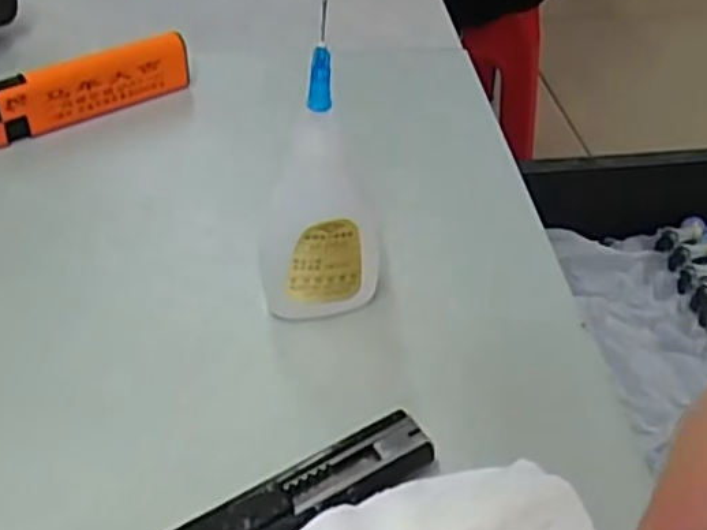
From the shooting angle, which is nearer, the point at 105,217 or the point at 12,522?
the point at 12,522

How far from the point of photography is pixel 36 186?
296mm

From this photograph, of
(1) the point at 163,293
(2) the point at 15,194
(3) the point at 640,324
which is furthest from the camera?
(3) the point at 640,324

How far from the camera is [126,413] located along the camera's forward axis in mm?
225

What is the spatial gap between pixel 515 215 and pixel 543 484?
0.116m

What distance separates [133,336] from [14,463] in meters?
0.046

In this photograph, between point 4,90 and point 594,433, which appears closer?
point 594,433

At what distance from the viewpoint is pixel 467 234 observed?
277mm

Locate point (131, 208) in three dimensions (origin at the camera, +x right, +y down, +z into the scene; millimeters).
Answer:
(-77, -20, 291)

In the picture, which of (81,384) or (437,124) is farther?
(437,124)

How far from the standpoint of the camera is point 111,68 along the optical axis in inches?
12.65

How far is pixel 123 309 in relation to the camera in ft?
0.832

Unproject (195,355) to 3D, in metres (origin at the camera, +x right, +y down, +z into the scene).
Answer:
(-0.044, 0.025, 0.241)

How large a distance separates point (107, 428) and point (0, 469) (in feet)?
0.084

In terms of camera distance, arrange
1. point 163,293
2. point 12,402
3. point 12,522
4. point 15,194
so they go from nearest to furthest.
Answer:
point 12,522, point 12,402, point 163,293, point 15,194

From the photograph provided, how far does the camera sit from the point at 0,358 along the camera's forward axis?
23.9 centimetres

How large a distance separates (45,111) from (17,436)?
0.141m

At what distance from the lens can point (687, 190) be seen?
82.5 cm

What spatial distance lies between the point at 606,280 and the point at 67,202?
604 millimetres

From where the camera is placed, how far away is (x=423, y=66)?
0.375 meters

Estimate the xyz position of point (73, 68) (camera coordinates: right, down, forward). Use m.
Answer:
(-0.106, -0.074, 0.313)

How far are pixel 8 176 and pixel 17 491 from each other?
13.2cm

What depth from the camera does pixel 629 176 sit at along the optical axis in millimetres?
798
